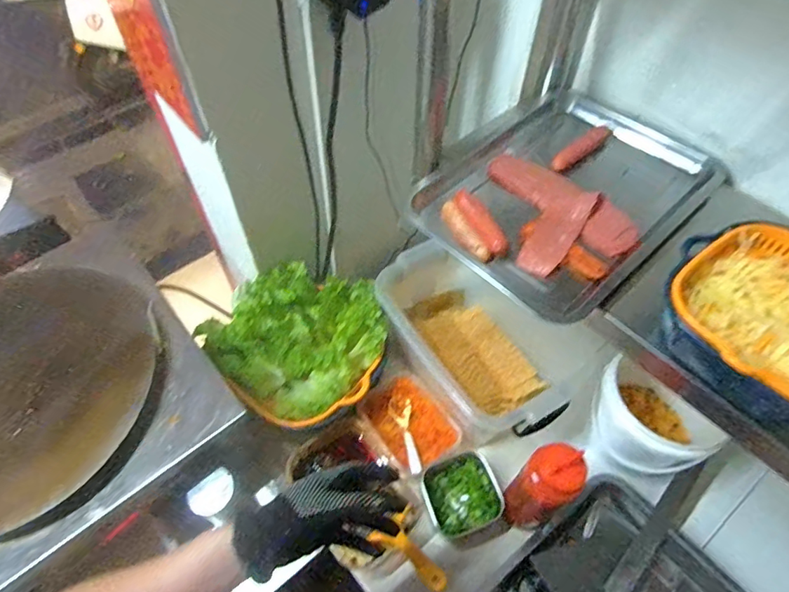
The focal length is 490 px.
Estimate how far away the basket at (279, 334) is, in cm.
81.0
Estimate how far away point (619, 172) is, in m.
0.609
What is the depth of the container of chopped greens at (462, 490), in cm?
73.3
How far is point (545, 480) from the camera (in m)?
0.615
